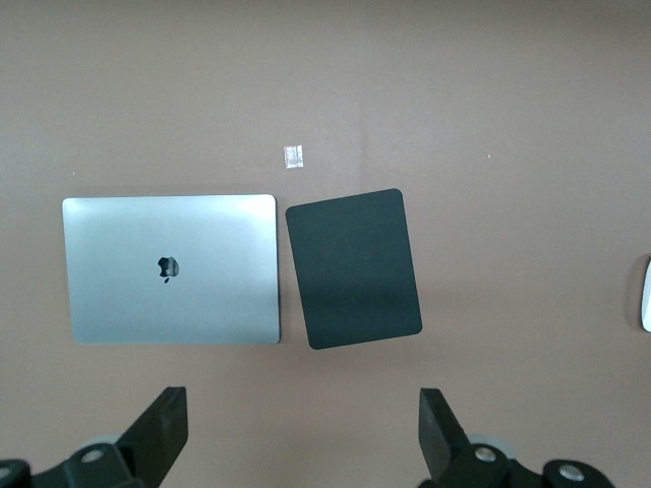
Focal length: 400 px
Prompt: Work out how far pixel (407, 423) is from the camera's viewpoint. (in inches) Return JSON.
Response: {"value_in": 22.6}

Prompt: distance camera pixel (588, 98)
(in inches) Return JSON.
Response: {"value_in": 20.3}

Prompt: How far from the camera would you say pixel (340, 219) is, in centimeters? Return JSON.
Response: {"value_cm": 54.6}

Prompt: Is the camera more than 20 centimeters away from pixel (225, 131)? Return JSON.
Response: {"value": true}

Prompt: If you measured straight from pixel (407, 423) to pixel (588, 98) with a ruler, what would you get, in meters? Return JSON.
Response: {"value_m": 0.512}

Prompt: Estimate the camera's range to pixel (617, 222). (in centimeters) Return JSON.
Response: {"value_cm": 53.0}

